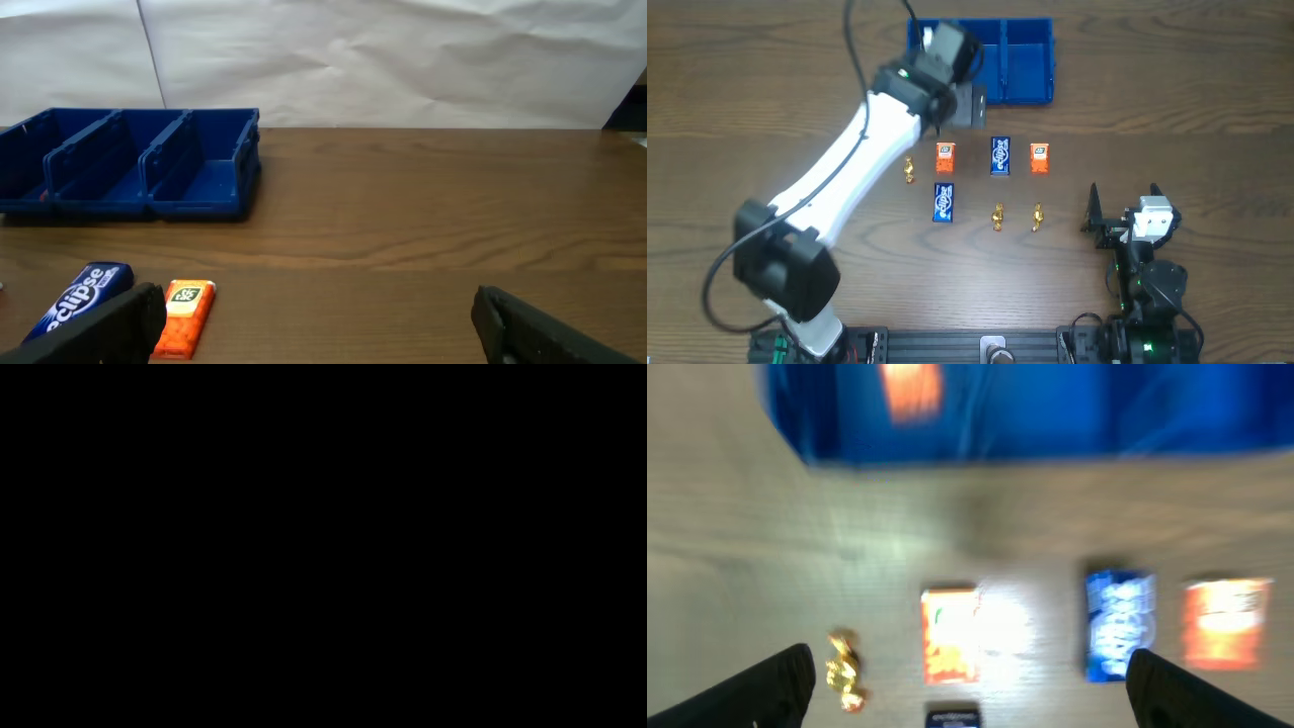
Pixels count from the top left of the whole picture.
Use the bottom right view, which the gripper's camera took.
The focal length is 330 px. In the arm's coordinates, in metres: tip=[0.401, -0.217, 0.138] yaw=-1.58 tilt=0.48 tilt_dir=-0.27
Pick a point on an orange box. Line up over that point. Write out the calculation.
Orange box: at (912, 387)
Where the gripper would land: (949, 595)
Offset right in the image: about -0.029 m
Offset up in the image: about 0.149 m
Image right, in the arm's axes = (cos(yaw), sin(yaw)) = (cos(-1.58), sin(-1.58)) = (-0.009, -1.000)
Image up, in the arm's axes = (-sin(yaw), cos(yaw)) = (1.000, -0.009)
Move = offset right * image right + offset up * image up = -0.029 * (-0.009, -1.000) + 0.149 * (1.000, -0.009) = (0.149, 0.028) m
New position = tip + move = (0.401, -0.217) + (0.149, 0.028) = (0.550, -0.189) m
Length of the move = sqrt(0.149^2 + 0.028^2) = 0.152 m
Lined up before moving (within 0.02 m)? 0.152 >= 0.02, so no
